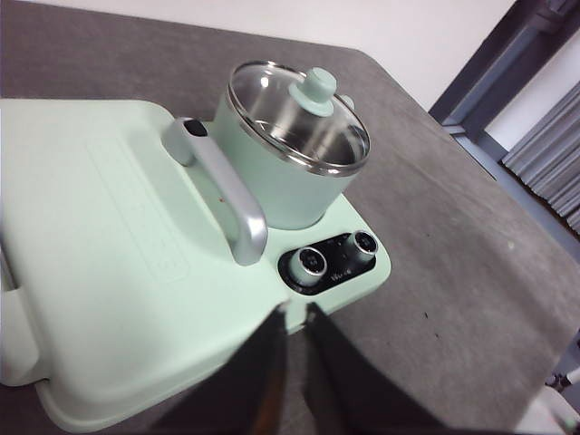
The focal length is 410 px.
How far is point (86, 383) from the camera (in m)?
0.224
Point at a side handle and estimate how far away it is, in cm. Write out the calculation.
Location: (188, 142)
Opposite edges: (176, 119), (261, 255)
Apparent size = √((261 − 176)² + (255 − 119)²) = 160 px
True size ≈ 13.6 cm
Depth = focal length × true size ÷ apparent size = 410 × 13.6 ÷ 160 = 34.9 cm
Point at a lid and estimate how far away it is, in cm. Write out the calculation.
Location: (291, 109)
Opposite edges: (230, 78), (369, 147)
Apparent size = √((369 − 230)² + (147 − 78)²) = 155 px
True size ≈ 15.4 cm
Depth = focal length × true size ÷ apparent size = 410 × 15.4 ÷ 155 = 40.7 cm
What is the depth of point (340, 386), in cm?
7.7
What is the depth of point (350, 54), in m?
1.026
